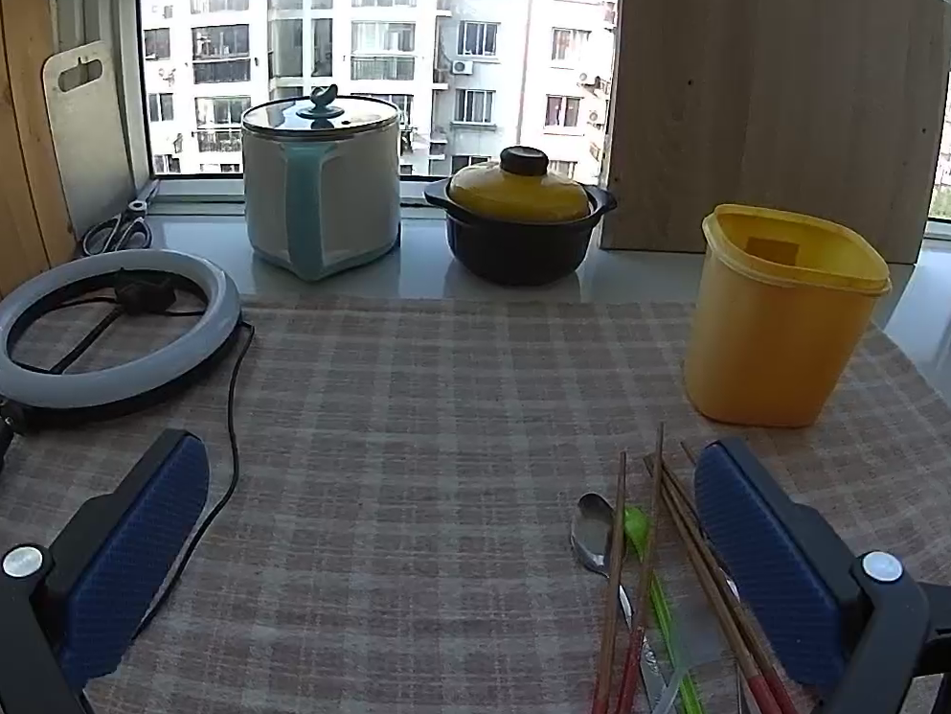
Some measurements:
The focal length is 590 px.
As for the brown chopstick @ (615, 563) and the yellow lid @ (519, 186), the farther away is the yellow lid.
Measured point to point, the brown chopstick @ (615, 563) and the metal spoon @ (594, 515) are four centimetres apart.
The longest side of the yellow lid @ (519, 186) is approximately thirteen centimetres.
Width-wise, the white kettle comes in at sixteen centimetres.
